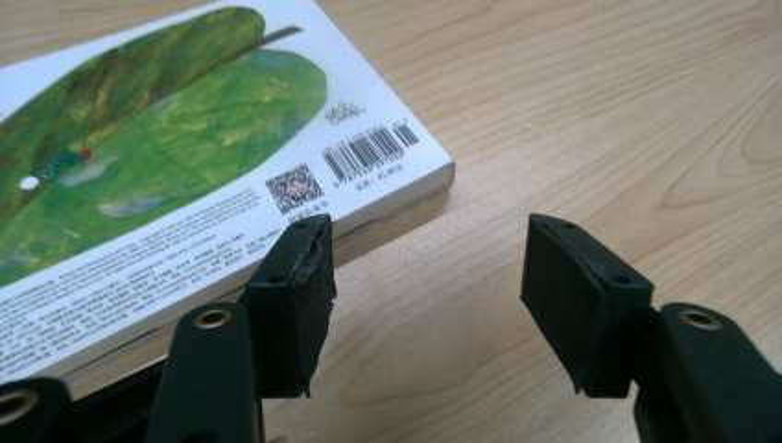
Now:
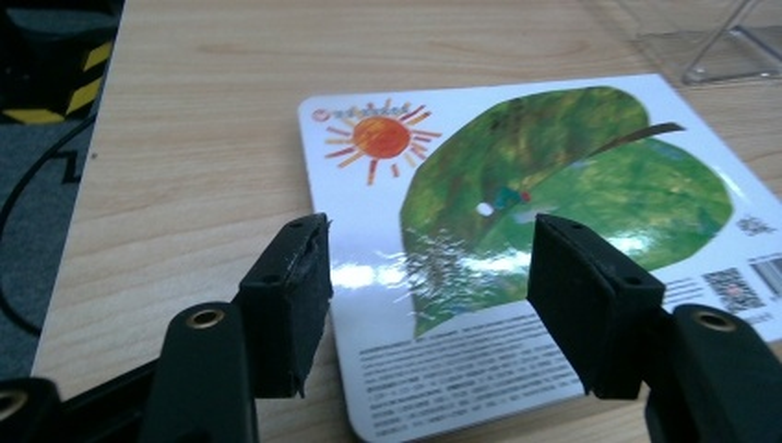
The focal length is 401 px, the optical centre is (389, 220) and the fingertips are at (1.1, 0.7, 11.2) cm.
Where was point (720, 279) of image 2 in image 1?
[284, 180]
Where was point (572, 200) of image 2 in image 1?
[141, 143]
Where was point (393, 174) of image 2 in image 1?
out of view
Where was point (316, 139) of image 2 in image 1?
out of view
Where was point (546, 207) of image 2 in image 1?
[107, 160]
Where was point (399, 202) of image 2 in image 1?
out of view
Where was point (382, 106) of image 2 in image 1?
out of view
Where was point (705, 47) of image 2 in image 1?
out of view
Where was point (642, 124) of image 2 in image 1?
[254, 37]
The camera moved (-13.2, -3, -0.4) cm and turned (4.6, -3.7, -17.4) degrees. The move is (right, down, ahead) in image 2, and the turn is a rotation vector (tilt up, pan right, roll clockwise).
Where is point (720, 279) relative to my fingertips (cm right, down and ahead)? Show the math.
Same point in image 1: (284, 180)
Lens distortion: small
With the camera's turn undone = (284, 180) rotated by (-4.6, 3.7, 17.4) degrees = (323, 187)
Parallax in x = 323 - 720 = -397 px
Pixels from centre = 323 - 389 = -66 px
Depth = (focal length · move right - pixels from centre · move ahead) / parallax = (401 · (-13.2) - (-66) · (-0.4)) / (-397) = (-5293.2 - 26.4) / (-397) = -5319.6 / (-397) = 13.4 cm
Right of the camera = (x - centre x) · depth / focal length = (720 - 389) · 13.4 / 401 = 11.1 cm
Down from the camera = (y - centre y) · depth / focal length = (279 - 220) · 13.4 / 401 = 2.0 cm
Offset = (right, down, depth) - fingertips = (11.1, 2.0, 13.4) - (1.1, 0.7, 11.2) = (10.0, 1.3, 2.2) cm
Between the fingers? no
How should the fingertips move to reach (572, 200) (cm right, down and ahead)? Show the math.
Same point in image 1: (141, 143)
Lens distortion: small
With the camera's turn undone = (141, 143) rotated by (-4.6, 3.7, 17.4) degrees = (207, 115)
Parallax in x = 207 - 572 = -365 px
Pixels from centre = 207 - 389 = -182 px
Depth = (focal length · move right - pixels from centre · move ahead) / parallax = (401 · (-13.2) - (-182) · (-0.4)) / (-365) = (-5293.2 - 72.8) / (-365) = -5366 / (-365) = 14.7 cm
Right of the camera = (x - centre x) · depth / focal length = (572 - 389) · 14.7 / 401 = 6.7 cm
Down from the camera = (y - centre y) · depth / focal length = (200 - 220) · 14.7 / 401 = -0.7 cm
Offset = (right, down, depth) - fingertips = (6.7, -0.7, 14.7) - (1.1, 0.7, 11.2) = (5.6, -1.4, 3.5) cm
Between the fingers? no
